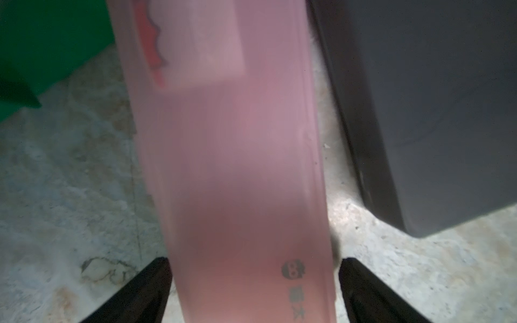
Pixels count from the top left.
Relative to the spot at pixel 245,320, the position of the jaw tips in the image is higher.
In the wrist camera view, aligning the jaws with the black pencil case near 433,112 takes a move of 7.2 centimeters right and 7.2 centimeters up.
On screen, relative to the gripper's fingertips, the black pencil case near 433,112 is higher.
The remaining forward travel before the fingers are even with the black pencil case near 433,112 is 1.2 centimeters.
